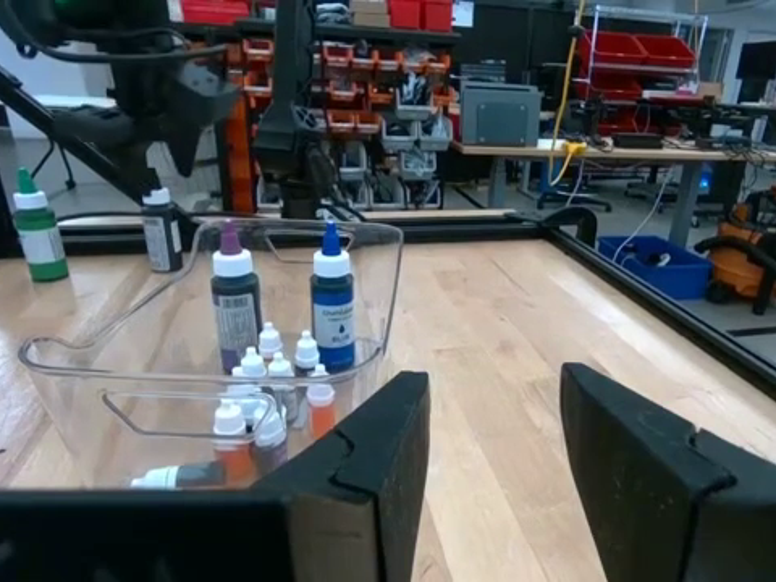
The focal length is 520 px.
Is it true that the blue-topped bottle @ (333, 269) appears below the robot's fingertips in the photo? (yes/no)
no
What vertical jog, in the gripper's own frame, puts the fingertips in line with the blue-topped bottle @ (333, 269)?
46 mm down
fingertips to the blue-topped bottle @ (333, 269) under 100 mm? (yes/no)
no
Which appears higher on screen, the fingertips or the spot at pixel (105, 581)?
the fingertips
